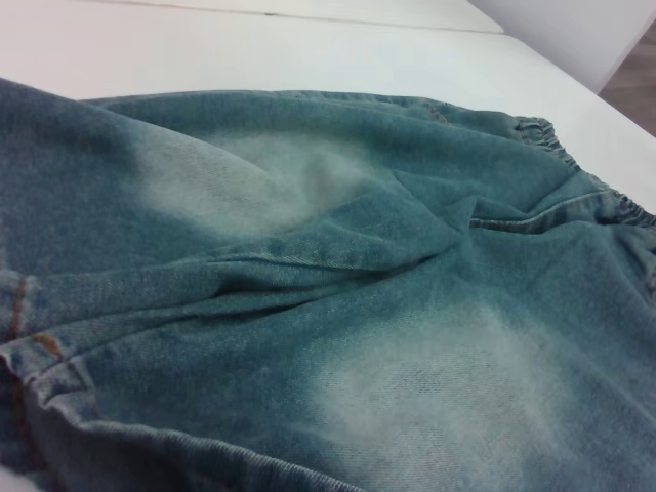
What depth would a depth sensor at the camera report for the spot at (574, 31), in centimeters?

The camera is 88.1 centimetres from the spot at (574, 31).

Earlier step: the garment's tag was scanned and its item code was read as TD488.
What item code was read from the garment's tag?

The item code read from the tag was TD488.

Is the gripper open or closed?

I can't tell, because the gripper's fingers can't be clearly seen in this photo.

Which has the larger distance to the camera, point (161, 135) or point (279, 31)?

Point (279, 31) is the farther one.

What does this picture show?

A rumpled blue denim garment with faded patches and a gathered elastic edge lies on a white surface.

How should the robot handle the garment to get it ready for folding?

Grip it gently by its edges and pull it smooth to flatten the creases before folding.

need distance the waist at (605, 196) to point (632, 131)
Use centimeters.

Roughly 36.5 centimetres.

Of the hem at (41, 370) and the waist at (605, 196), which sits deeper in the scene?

The waist is the farther one.

